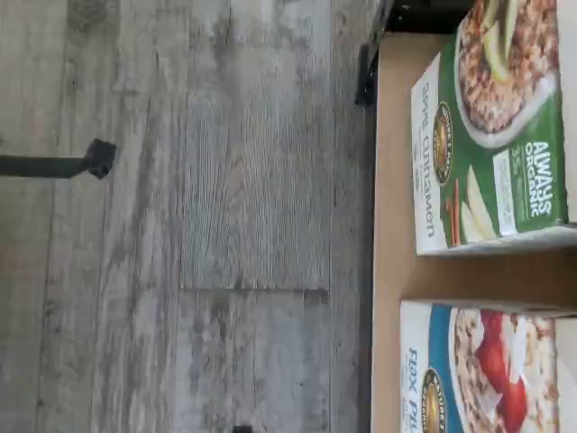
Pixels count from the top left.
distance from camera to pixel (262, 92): 527 millimeters
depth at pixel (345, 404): 467 millimeters
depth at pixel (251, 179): 514 millimeters
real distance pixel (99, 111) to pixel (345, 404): 356 millimeters
